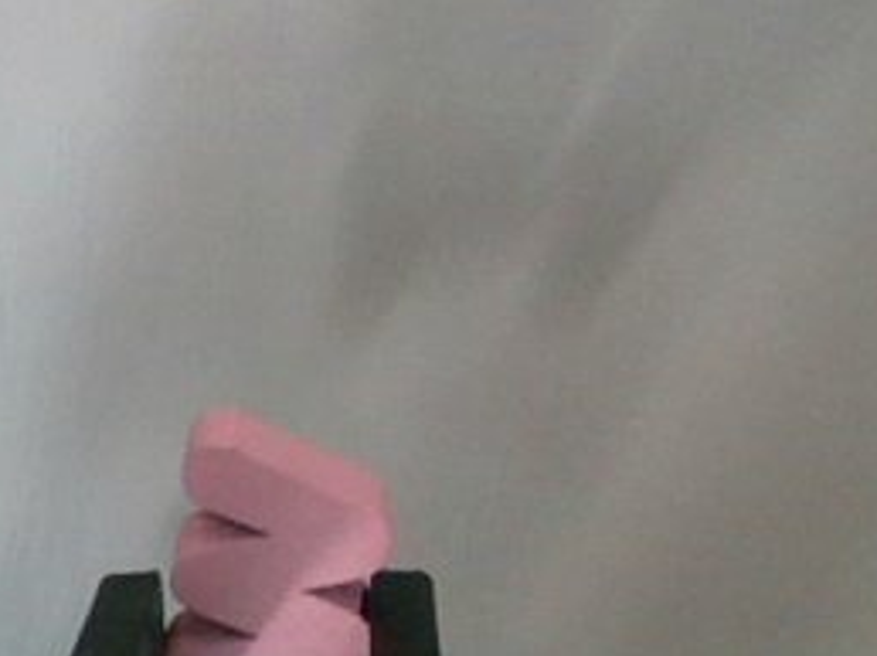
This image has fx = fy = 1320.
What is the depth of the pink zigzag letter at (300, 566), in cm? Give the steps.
Real span ≈ 2.2 cm
Edge pixels: (173, 551), (372, 575)
Apparent span = √((372 - 173)² + (575 - 551)²) = 200 px
Depth = focal length × real span / apparent span = 1320 × 2.2 / 200 = 14.5 cm
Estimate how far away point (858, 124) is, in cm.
20.0
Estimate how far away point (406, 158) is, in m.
0.20
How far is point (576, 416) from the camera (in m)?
0.21
